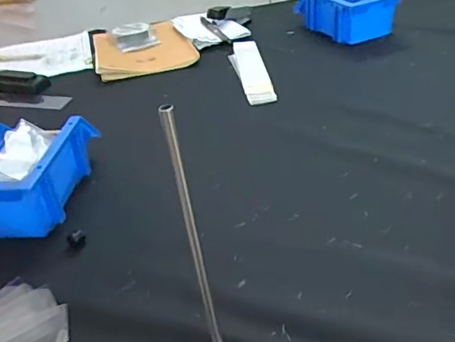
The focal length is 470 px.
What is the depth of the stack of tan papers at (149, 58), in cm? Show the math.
Opposite edges: (94, 70), (198, 51)
Physical span ≈ 20.9 cm
Apparent span = √((198 − 94)² + (70 − 51)²) = 106 px
Distance = focal length × physical span / apparent span = 470 × 20.9 / 106 = 92.7 cm
